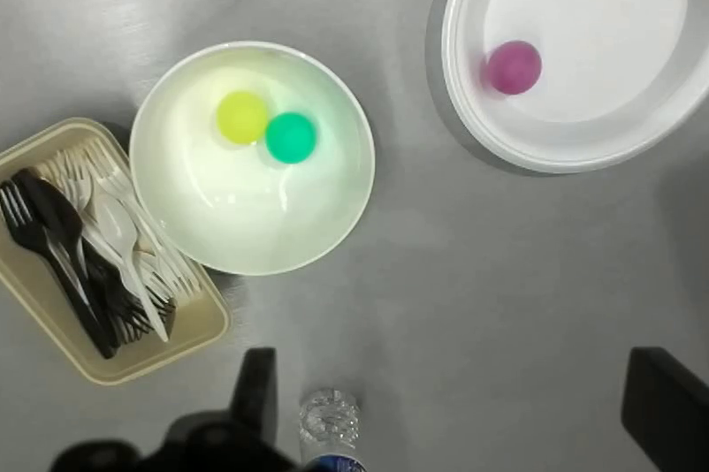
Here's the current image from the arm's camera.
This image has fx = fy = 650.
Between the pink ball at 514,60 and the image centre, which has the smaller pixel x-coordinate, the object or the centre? the centre
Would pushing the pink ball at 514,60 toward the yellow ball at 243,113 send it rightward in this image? no
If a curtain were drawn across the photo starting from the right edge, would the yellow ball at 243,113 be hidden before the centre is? no
